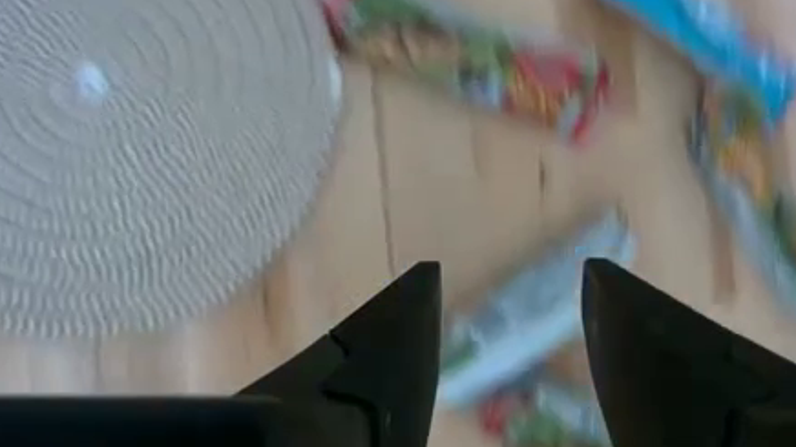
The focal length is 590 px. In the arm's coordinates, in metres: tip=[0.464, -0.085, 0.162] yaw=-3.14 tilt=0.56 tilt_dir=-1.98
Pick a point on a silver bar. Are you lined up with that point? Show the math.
Silver bar: pixel (534, 305)
Where the gripper would land: (400, 286)
Gap right in the picture ≈ 0.055 m
Gap up in the picture ≈ -0.008 m
Picture right, in the arm's axes = (cos(yaw), sin(yaw)) = (cos(-3.14), sin(-3.14)) = (-1.000, -0.002)
Picture up, in the arm's axes = (-sin(yaw), cos(yaw)) = (0.002, -1.000)
Move = gap right * picture right + gap up * picture up = 0.055 * (-1.000, -0.002) + (-0.008) * (0.002, -1.000) = (-0.055, 0.008) m
Target = tip + move = (0.464, -0.085) + (-0.055, 0.008) = (0.409, -0.077) m
Length of the move = sqrt((-0.055)^2 + 0.008^2) = 0.056 m
Lined up (within 0.02 m)? 0.056 >= 0.02, so no
